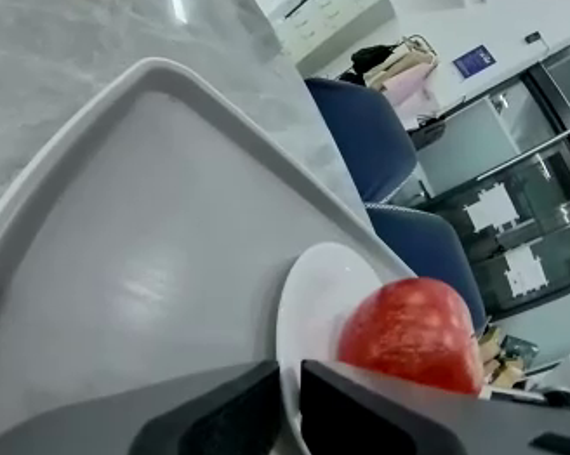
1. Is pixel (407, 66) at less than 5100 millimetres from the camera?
yep
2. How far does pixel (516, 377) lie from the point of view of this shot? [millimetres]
I'd estimate 1918 millimetres.
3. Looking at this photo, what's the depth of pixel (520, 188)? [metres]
It's about 2.426 metres away.
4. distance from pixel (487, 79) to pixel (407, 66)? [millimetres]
They're about 994 millimetres apart.
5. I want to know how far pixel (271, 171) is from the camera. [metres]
Estimated at 0.185 metres.
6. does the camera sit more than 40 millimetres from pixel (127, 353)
yep
